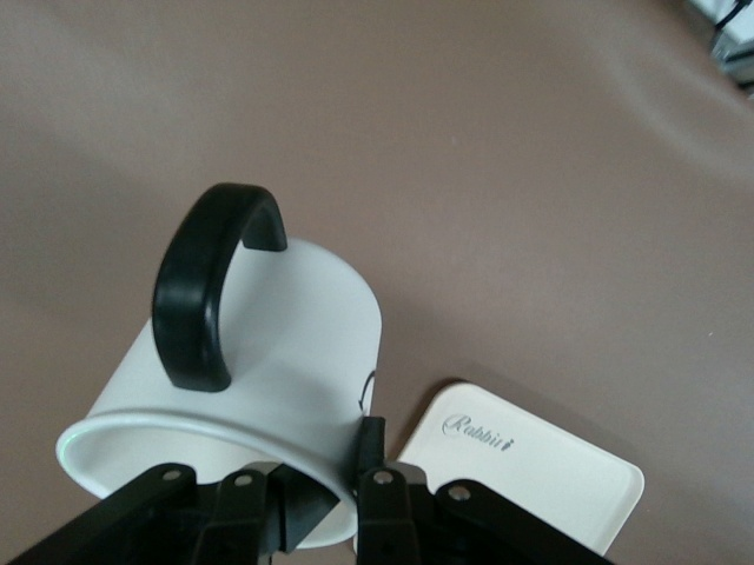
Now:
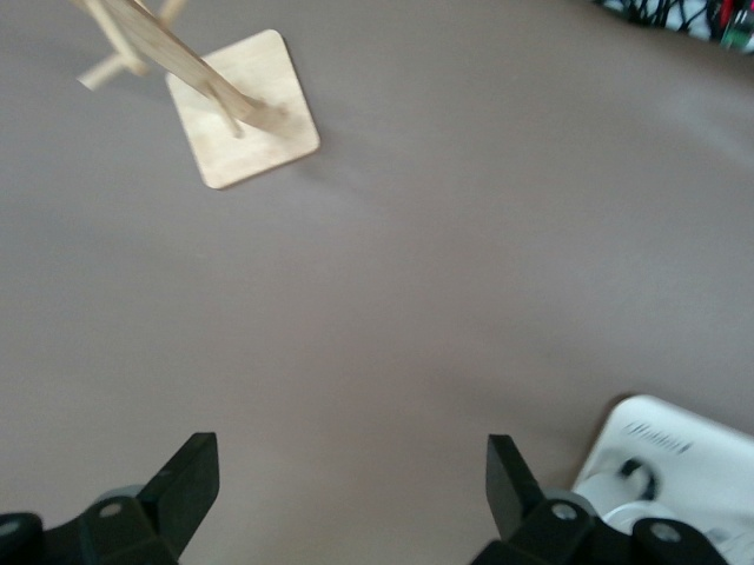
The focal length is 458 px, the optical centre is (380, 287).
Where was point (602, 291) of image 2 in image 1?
[439, 240]
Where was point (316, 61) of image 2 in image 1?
out of view
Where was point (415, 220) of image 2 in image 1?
[170, 88]
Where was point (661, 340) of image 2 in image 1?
[501, 313]
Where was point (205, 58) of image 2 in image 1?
out of view
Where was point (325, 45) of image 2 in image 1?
out of view
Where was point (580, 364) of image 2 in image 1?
[399, 337]
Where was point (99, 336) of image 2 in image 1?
out of view
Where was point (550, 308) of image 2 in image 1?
[369, 257]
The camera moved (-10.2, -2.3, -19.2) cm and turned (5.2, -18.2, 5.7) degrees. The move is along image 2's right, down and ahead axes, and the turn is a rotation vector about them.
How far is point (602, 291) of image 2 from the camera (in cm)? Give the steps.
In image 1: (439, 240)
Lens distortion: small
Corrected for the turn = (439, 240) rotated by (-5.2, 18.2, -5.7) degrees = (594, 266)
Disparity in y = 266 − 291 = -25 px
Pixels from centre = 266 − 287 = -21 px
Depth = (focal length × move down − pixels from centre × move ahead) ÷ disparity = (458 × (-2.3) − (-21) × (-19.2)) ÷ (-25) = (-1053.4 − 403.2) ÷ (-25) = -1456.6 ÷ (-25) = 58.3 cm
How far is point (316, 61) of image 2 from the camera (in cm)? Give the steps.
In image 1: out of view, so can't triangulate
Estimated depth ≈ 58.7 cm
